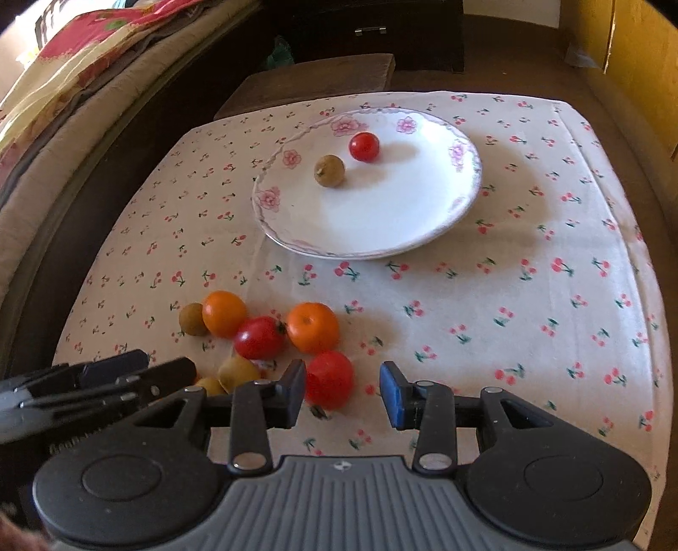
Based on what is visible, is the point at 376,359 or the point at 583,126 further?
the point at 583,126

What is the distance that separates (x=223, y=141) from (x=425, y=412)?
428 millimetres

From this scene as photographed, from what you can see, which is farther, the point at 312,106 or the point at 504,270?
the point at 312,106

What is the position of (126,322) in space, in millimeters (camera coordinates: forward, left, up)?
(257, 211, -27)

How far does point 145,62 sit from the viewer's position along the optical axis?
13.79 inches

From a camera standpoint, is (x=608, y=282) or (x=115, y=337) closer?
(x=608, y=282)

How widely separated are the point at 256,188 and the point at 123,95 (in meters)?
0.365

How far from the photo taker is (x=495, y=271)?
20.3 centimetres

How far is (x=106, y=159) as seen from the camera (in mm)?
337

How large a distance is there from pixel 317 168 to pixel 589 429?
0.286 metres

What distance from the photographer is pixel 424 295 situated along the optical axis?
208 mm

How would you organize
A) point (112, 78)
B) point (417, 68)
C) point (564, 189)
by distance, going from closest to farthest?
1. point (564, 189)
2. point (112, 78)
3. point (417, 68)

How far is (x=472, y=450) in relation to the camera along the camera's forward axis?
145mm

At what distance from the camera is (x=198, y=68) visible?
472mm

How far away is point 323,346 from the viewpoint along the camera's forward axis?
0.629 ft

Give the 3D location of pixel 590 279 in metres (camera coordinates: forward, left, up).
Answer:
(0.178, -0.181, 0.011)

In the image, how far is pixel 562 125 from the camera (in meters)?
0.251

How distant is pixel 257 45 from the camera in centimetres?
63.6

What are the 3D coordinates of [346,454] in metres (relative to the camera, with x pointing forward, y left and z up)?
(0.171, -0.003, -0.095)

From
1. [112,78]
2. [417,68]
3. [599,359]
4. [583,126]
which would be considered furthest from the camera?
[417,68]

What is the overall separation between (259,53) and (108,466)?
0.935m

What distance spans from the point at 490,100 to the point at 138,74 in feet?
1.758

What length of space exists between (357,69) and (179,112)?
33.2 centimetres
